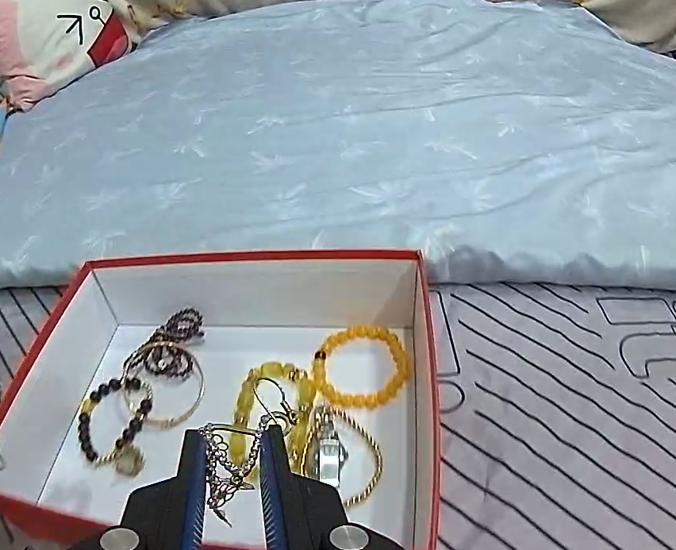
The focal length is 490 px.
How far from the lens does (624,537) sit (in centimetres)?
20.8

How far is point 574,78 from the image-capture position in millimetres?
644

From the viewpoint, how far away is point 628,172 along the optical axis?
1.412 ft

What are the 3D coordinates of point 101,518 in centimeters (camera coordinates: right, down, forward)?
(-13.0, 13.8, 23.0)

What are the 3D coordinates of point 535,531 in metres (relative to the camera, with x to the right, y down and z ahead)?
(0.110, 0.128, 0.219)

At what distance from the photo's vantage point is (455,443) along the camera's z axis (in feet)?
0.87

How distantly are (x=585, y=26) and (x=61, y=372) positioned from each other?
42.80 inches

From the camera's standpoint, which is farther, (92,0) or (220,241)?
(92,0)

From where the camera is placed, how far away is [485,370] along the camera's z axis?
302 millimetres

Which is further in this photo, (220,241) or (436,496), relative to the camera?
(220,241)

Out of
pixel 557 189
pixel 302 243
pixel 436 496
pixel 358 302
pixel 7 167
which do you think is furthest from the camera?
pixel 7 167

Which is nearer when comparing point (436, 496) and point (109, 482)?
point (436, 496)

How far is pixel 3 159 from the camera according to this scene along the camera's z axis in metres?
0.55

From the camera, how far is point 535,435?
263 millimetres

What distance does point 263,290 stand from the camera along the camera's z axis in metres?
0.32

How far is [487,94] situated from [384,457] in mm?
480

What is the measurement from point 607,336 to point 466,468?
0.15 m

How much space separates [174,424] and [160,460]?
0.088 ft

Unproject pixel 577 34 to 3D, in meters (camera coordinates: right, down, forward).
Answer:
(0.501, -0.481, 0.821)

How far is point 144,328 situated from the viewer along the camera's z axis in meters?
0.35

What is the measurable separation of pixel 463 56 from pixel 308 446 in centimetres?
64.6

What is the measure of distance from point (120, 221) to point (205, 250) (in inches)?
4.02

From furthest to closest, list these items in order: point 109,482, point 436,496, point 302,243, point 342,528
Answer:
point 302,243, point 109,482, point 436,496, point 342,528
